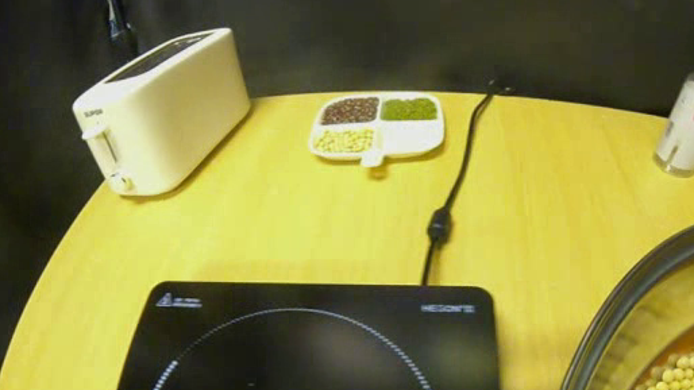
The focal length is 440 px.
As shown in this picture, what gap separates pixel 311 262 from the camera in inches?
14.76

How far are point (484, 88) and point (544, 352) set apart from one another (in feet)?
1.496

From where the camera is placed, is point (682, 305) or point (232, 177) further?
point (232, 177)

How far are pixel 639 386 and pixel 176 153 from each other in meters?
0.496

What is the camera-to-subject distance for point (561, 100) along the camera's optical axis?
0.570 m

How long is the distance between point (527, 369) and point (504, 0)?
19.36 inches

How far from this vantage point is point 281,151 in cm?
52.8

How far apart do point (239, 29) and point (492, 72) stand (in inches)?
15.22

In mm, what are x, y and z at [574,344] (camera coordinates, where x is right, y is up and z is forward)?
(165, -122, 266)

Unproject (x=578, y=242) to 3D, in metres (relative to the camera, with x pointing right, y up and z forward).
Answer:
(0.207, -0.042, 0.347)

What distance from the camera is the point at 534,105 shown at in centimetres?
55.9

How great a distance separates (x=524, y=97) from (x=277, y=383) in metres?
0.542

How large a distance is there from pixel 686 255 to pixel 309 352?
21.2 cm

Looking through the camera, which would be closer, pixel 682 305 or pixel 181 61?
pixel 682 305

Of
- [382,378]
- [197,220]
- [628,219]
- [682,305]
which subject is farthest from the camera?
[197,220]

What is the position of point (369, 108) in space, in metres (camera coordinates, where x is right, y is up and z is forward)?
(0.023, 0.127, 0.557)

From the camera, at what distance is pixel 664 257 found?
4.66 inches

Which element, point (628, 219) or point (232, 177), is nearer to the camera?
point (628, 219)

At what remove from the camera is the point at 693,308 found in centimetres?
13.6

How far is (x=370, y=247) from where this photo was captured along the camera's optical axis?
377 mm

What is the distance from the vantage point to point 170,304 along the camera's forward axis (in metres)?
0.302

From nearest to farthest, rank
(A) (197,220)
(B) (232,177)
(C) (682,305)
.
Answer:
1. (C) (682,305)
2. (A) (197,220)
3. (B) (232,177)

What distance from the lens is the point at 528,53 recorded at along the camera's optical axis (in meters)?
0.532
